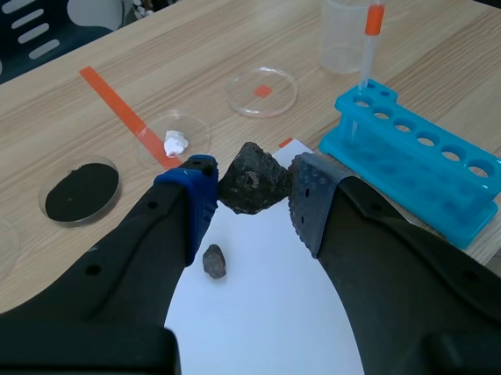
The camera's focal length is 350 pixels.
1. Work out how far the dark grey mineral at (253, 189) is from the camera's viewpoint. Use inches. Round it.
6
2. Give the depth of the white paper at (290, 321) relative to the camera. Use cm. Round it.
27
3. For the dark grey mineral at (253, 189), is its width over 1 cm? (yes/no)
yes
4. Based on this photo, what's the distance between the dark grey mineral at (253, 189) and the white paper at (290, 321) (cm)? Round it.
18
